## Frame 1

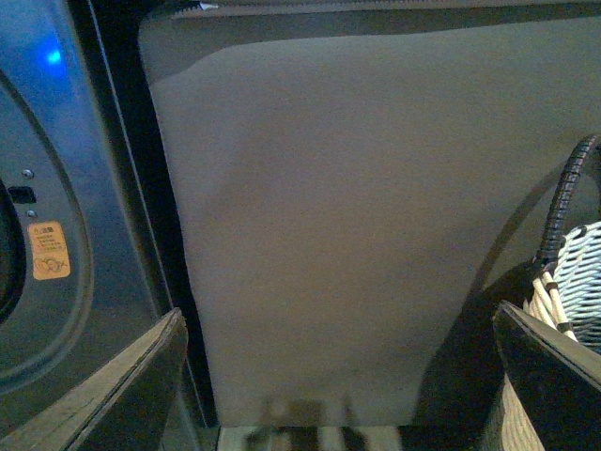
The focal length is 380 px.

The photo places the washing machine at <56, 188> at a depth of 316 mm.
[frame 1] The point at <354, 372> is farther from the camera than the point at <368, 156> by 149 mm.
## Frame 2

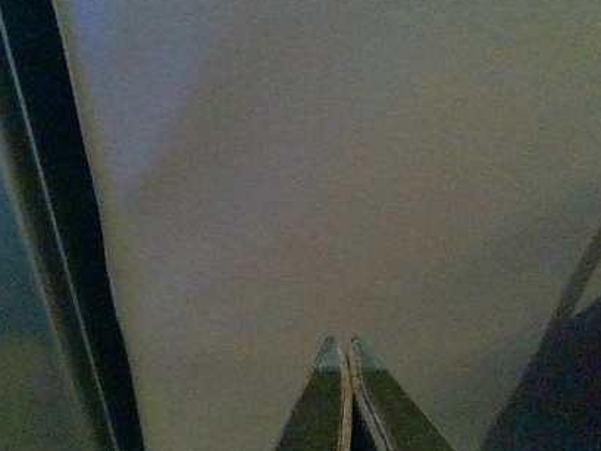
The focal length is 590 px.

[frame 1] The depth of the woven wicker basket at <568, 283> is 358 mm.
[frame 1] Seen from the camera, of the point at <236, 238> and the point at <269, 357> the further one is the point at <269, 357>.
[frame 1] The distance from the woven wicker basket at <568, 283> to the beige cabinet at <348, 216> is 225 mm.
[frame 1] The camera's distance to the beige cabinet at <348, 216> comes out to 348 mm.
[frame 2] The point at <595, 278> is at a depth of 385 mm.
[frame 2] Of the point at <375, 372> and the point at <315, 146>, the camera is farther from the point at <315, 146>.
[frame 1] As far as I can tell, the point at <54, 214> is 330 mm from the camera.
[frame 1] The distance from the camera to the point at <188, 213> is 350 mm.
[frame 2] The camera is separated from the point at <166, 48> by 298 mm.
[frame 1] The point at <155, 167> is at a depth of 343 mm.
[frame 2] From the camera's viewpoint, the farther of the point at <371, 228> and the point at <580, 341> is the point at <580, 341>.
